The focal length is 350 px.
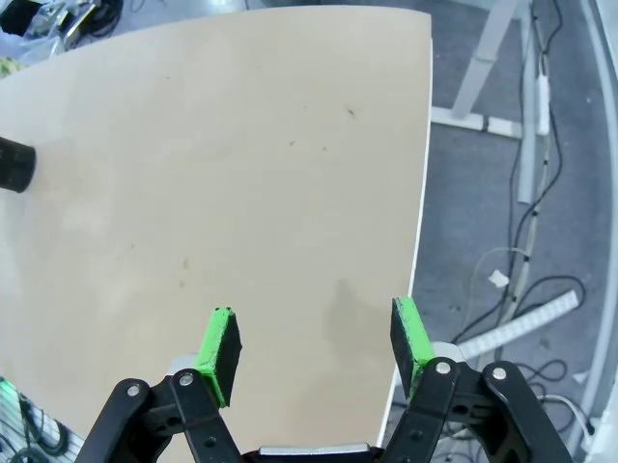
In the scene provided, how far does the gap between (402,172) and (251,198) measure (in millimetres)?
147

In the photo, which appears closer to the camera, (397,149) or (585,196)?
(397,149)

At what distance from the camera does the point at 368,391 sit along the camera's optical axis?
303mm

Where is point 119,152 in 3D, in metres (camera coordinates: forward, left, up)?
(0.384, 0.238, 0.107)

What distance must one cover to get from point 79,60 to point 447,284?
46.78 inches

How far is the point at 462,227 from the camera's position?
113.7cm

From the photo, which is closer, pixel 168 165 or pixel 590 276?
pixel 168 165

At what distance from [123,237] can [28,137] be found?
1.056ft

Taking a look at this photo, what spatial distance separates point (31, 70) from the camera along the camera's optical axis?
0.468 metres

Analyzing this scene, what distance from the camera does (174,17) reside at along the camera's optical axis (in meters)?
1.474

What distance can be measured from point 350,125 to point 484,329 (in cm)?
104.4

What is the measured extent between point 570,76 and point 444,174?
0.786 meters

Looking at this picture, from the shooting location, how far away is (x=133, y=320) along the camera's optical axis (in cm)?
36.0

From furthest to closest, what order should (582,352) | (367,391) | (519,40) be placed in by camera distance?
(519,40) > (582,352) > (367,391)

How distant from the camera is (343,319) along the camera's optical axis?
31.3 cm

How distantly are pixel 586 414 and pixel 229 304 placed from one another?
57.84 inches

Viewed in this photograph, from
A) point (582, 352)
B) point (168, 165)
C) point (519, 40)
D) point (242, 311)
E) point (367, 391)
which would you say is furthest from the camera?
point (519, 40)

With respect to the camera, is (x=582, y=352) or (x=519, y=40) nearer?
(x=582, y=352)

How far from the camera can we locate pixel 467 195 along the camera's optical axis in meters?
1.142

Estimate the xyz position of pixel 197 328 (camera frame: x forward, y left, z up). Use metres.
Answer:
(0.342, 0.116, -0.093)

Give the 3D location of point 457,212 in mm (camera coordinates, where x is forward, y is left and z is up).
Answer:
(1145, -515, 90)

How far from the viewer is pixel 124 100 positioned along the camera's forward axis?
392 mm

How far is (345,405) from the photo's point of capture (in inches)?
12.05
